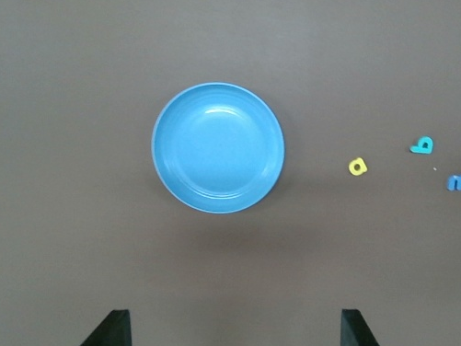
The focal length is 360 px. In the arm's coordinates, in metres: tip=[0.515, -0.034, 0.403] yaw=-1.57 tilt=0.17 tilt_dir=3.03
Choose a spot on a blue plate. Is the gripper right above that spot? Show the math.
Blue plate: at (218, 150)
Going straight down, the gripper lands at: (257, 156)
Error right in the picture ≈ -0.060 m
Error up in the picture ≈ 0.010 m
Picture right, in the arm's axes = (cos(yaw), sin(yaw)) = (cos(-1.57), sin(-1.57)) = (0.001, -1.000)
Picture up, in the arm's axes = (-sin(yaw), cos(yaw)) = (1.000, 0.001)
Move = error right × picture right + error up × picture up = -0.060 × (0.001, -1.000) + 0.010 × (1.000, 0.001) = (0.010, 0.060) m
New position = tip + move = (0.515, -0.034) + (0.010, 0.060) = (0.525, 0.026) m
Length of the move = √(0.010² + 0.060²) = 0.061 m
Lined up (within 0.02 m)? 0.061 ≥ 0.02, so no
